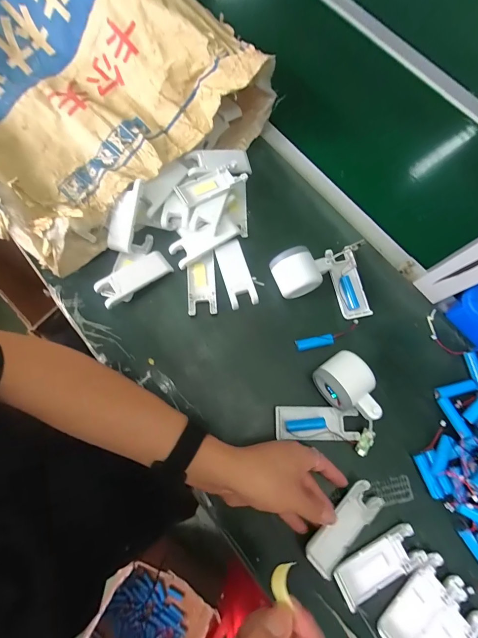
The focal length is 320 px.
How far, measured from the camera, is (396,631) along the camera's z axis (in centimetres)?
36.4

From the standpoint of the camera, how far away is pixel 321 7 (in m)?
0.411

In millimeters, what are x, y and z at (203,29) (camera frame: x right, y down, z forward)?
(-49, -395, 418)

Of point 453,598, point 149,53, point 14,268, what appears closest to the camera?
point 453,598

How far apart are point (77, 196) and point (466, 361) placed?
592 mm

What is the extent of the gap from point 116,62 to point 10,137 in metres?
0.191

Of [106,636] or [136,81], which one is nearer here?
[136,81]

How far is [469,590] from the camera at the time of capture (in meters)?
0.378

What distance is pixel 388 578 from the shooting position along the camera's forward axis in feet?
1.238

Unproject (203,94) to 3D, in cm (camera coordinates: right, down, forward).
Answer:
(-5.1, -32.8, 45.0)

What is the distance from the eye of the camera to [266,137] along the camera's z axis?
1.726 ft

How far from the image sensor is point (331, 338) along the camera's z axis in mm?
435

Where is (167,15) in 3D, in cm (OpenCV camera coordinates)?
(-9.5, -40.3, 40.4)

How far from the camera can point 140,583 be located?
3.417ft

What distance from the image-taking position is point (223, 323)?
1.450 ft

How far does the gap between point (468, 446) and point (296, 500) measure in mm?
236

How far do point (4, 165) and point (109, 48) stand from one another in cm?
23.2

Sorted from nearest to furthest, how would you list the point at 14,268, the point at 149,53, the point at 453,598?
the point at 453,598, the point at 149,53, the point at 14,268

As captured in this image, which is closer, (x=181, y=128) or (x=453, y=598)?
(x=453, y=598)

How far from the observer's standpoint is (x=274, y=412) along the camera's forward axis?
413 millimetres

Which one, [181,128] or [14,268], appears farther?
[14,268]

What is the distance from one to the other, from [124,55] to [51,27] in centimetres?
16.9

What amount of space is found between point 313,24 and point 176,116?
0.227 metres
